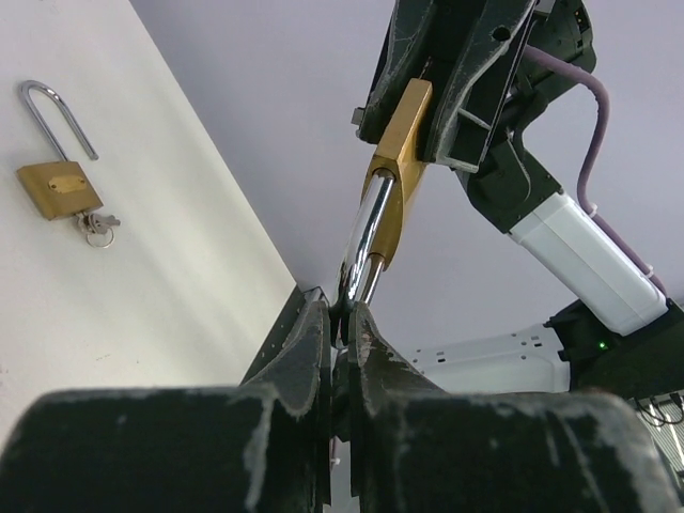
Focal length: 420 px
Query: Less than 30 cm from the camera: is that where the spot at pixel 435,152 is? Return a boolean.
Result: true
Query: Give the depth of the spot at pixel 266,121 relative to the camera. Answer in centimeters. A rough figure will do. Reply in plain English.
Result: From where the picture was taken, the spot at pixel 266,121 is about 70 cm away.
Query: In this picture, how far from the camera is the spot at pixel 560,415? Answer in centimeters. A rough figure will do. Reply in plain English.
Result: The estimated depth of the spot at pixel 560,415 from the camera is 3 cm.
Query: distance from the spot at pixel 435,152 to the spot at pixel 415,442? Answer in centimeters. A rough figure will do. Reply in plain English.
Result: distance from the spot at pixel 435,152 to the spot at pixel 415,442 is roughly 14 cm
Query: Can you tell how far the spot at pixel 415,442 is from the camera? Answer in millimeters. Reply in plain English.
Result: Relative to the camera, the spot at pixel 415,442 sits at a depth of 35 mm.
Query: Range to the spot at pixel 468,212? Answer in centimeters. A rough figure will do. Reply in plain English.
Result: The depth of the spot at pixel 468,212 is 71 cm.
